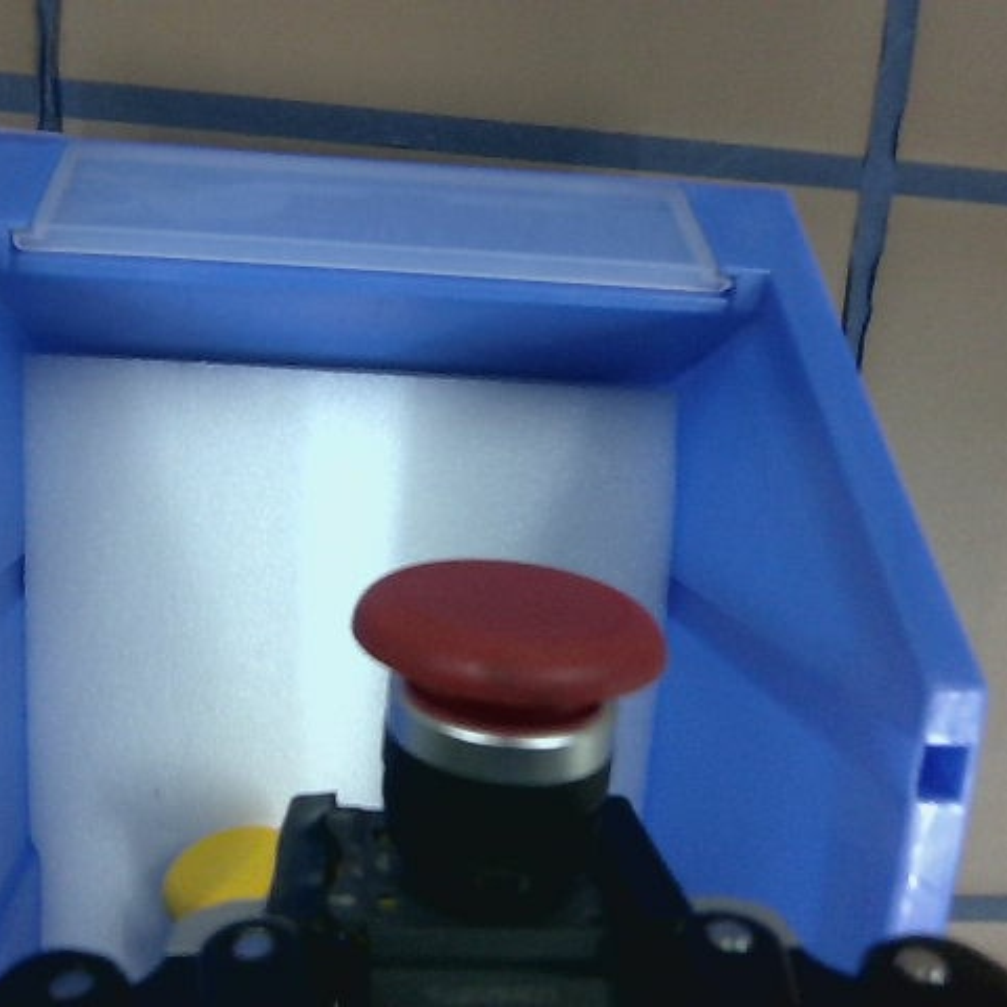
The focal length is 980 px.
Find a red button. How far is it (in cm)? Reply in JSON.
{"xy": [502, 645], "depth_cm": 13.1}
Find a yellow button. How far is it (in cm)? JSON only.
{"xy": [227, 865], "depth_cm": 26.1}
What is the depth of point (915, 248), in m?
0.295
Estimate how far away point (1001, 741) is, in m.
0.328
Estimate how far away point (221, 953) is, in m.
0.109
